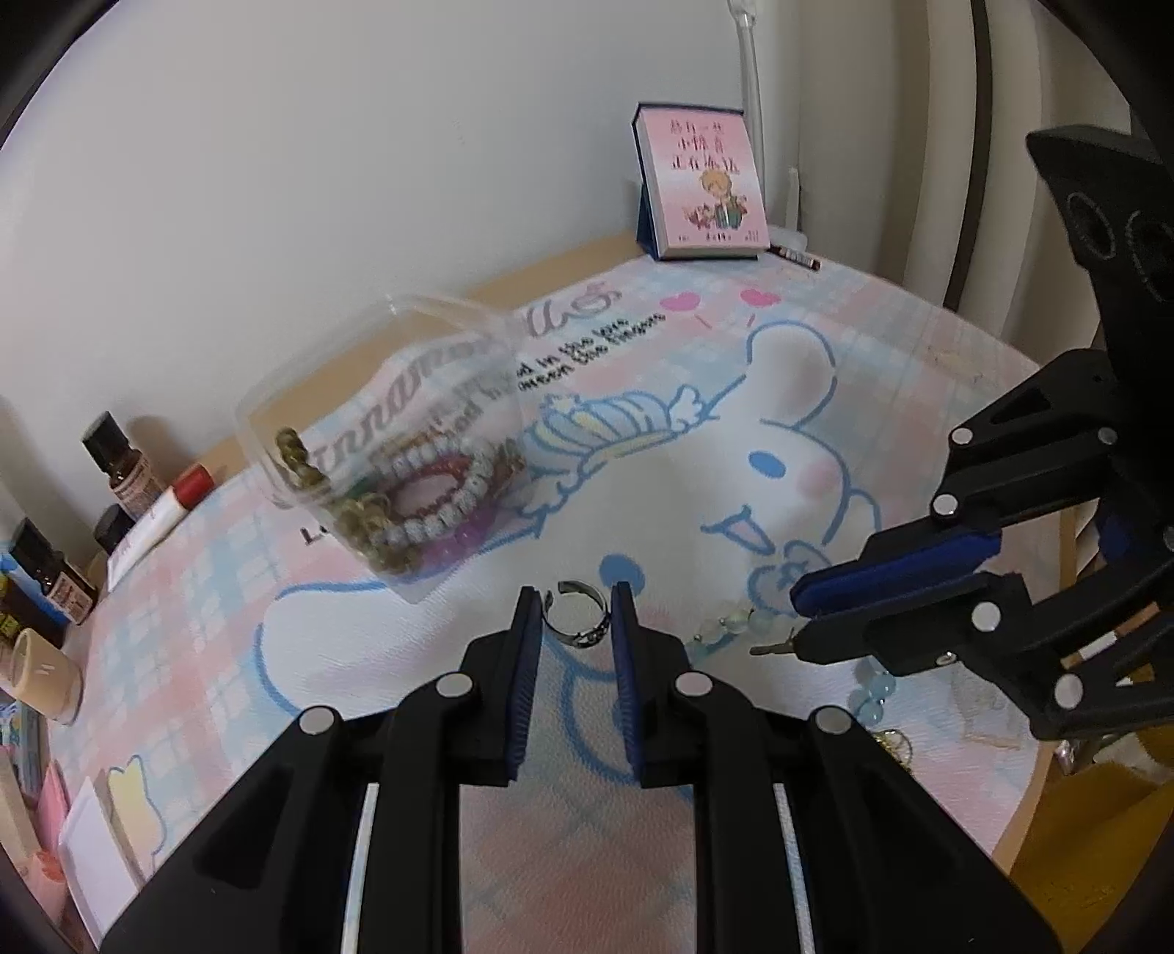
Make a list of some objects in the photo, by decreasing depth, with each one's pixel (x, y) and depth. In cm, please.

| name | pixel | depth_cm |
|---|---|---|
| pink desk calendar | [705, 437] | 20.8 |
| clear plastic container | [488, 514] | 17.7 |

